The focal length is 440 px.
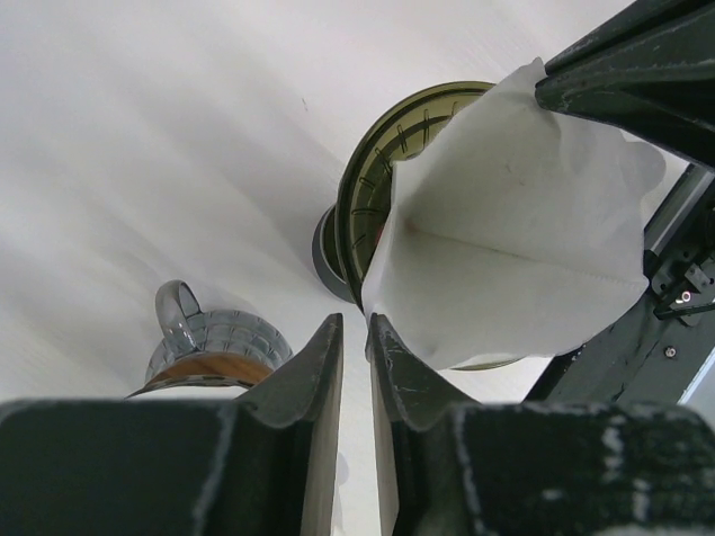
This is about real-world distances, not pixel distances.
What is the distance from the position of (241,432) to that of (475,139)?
15.8 cm

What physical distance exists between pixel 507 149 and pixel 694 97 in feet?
0.212

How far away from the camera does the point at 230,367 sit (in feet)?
0.797

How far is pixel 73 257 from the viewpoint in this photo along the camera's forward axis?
0.322 metres

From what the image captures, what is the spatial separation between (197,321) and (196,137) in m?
0.140

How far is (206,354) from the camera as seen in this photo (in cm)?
24.6

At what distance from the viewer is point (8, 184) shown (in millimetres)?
313

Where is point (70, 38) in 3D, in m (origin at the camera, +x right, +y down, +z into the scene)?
(-0.209, -0.167, 0.320)

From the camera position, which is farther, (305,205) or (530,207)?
(305,205)

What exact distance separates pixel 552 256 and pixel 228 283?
244mm

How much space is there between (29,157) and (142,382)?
0.182 m

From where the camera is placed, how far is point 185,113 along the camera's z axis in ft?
1.101

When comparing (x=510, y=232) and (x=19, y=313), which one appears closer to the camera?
(x=510, y=232)

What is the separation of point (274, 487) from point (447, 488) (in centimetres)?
2.2

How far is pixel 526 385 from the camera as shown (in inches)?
15.55

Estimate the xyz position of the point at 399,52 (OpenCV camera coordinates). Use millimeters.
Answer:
(35, -181, 367)

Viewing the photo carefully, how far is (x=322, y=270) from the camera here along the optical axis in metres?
0.349

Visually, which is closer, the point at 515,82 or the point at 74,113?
the point at 515,82

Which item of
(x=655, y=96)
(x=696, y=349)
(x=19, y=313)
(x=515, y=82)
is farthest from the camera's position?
(x=696, y=349)

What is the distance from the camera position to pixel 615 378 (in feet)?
1.344

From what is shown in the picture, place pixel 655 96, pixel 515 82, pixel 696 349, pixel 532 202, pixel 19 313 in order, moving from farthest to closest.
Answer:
pixel 696 349 → pixel 19 313 → pixel 532 202 → pixel 515 82 → pixel 655 96

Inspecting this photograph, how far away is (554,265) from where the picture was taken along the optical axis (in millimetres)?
182

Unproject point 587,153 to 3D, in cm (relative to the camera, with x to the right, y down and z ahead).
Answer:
(8.8, -4.4, 16.6)
